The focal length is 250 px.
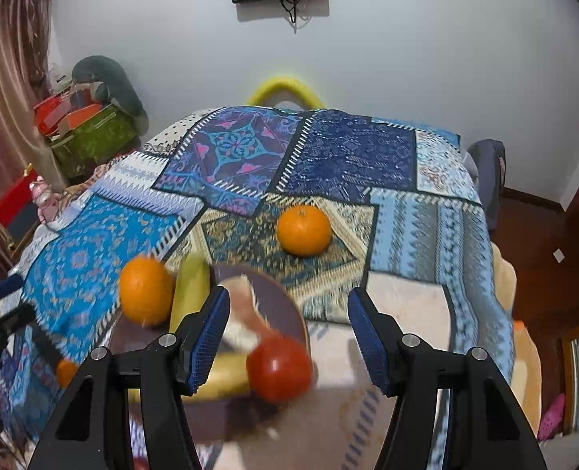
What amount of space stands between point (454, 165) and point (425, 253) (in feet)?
0.56

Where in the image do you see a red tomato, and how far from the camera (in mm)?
(280, 367), 142 mm

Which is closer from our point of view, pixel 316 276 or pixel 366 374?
pixel 366 374

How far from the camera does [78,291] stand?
234mm

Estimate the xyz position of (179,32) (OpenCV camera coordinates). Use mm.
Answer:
(-553, -1021, 838)

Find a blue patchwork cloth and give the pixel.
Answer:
(354, 160)

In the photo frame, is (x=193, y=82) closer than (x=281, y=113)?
No

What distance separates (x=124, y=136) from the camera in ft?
3.94

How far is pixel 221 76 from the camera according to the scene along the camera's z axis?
101.9cm

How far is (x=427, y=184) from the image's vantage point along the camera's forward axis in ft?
1.03

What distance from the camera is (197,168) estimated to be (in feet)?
1.22

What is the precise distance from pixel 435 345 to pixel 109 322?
333mm

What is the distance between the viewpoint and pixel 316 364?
0.19m

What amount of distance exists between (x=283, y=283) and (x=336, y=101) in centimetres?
106.6

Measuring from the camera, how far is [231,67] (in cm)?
98.1

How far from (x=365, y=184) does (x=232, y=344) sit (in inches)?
10.48

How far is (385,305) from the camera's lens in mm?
217

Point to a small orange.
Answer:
(67,372)

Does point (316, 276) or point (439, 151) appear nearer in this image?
point (316, 276)

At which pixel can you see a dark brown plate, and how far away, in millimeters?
(282,307), 220 millimeters

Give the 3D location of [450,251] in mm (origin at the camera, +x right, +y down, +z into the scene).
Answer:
(202, 22, 262)
